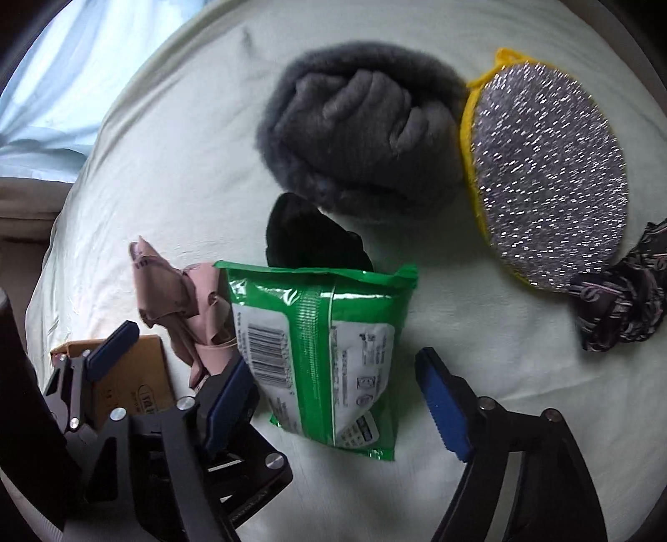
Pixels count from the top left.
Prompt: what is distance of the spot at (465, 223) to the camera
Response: 107 millimetres.

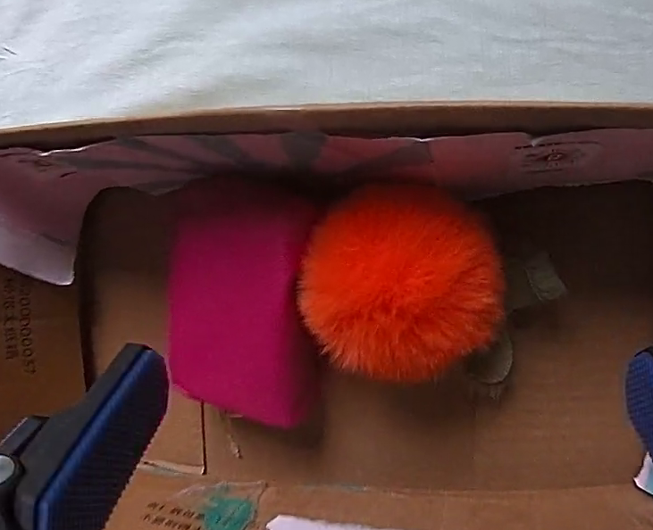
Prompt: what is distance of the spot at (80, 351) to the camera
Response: 284 millimetres.

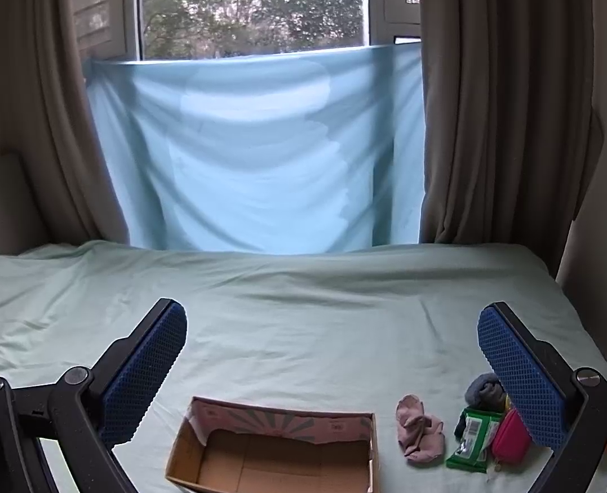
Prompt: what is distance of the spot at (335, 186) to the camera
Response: 1177 millimetres.

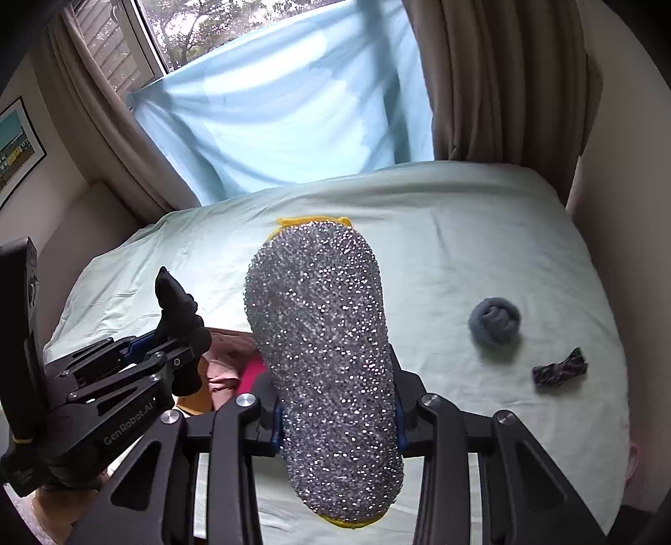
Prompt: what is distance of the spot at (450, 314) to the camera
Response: 425 millimetres.

